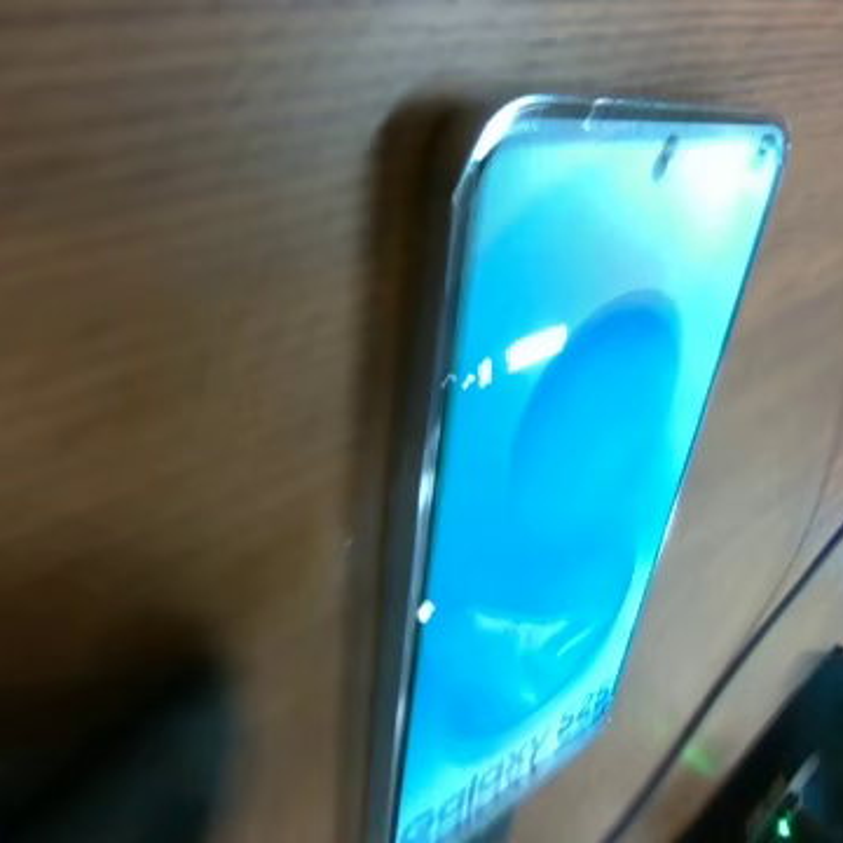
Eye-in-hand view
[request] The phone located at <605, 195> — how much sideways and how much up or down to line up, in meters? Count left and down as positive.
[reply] -0.011, -0.056
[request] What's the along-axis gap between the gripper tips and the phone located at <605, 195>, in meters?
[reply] 0.026
